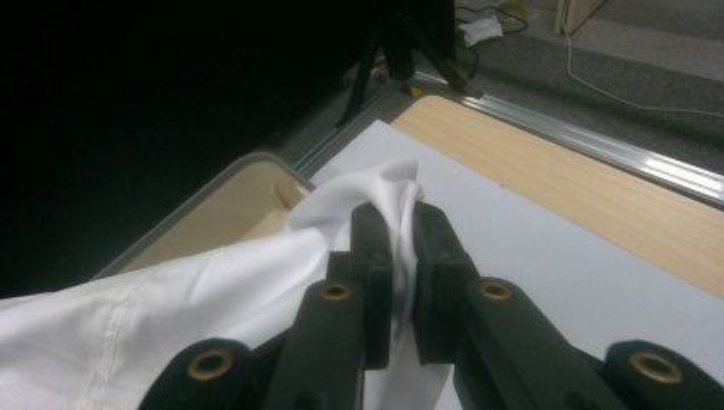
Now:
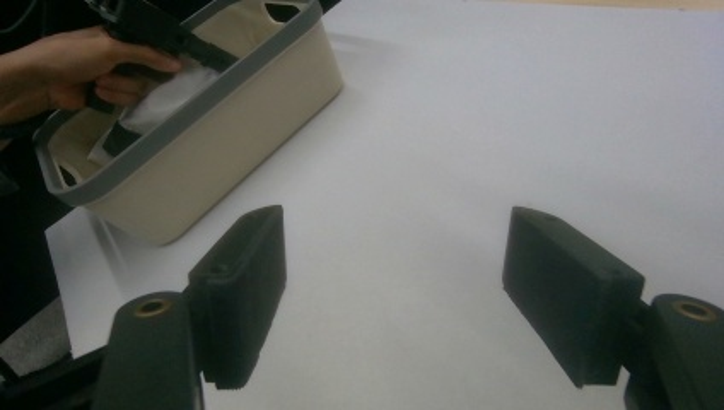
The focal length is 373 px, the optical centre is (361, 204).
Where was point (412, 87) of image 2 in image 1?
hidden
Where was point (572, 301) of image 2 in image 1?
on the gripper
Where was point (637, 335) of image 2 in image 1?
on the gripper
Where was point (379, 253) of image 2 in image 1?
out of view
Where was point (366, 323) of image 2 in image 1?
out of view
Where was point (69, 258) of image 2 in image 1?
out of view
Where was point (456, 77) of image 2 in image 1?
hidden
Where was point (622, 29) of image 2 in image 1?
[663, 305]
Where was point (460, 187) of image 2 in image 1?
out of view
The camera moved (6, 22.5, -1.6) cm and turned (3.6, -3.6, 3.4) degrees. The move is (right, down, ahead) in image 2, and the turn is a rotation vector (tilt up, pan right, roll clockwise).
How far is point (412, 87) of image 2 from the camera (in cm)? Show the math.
Same point in image 1: hidden, so can't triangulate
Depth ≈ 34.2 cm
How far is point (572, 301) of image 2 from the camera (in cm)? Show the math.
Same point in image 1: it moves with the camera, so can't triangulate
Depth ≈ 7.3 cm
